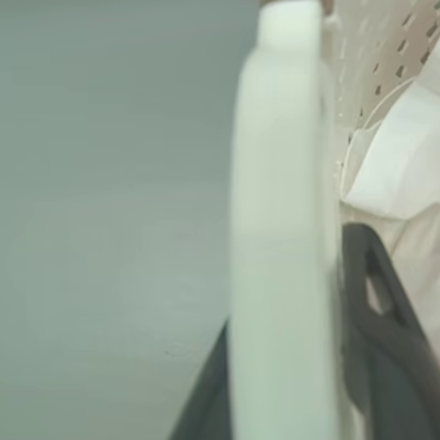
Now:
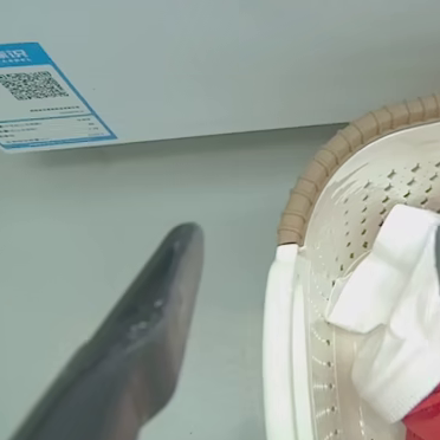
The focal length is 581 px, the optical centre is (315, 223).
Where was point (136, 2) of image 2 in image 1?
out of view
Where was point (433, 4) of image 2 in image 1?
out of view
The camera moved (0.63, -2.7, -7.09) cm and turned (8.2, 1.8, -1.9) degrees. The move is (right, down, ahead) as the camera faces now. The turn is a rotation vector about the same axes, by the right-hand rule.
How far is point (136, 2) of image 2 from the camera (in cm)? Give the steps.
Match in image 1: out of view, so can't triangulate
Depth by eye ≈ 26.3 cm
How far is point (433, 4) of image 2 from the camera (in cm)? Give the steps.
Match in image 1: out of view, so can't triangulate
Depth by eye ≈ 28.0 cm
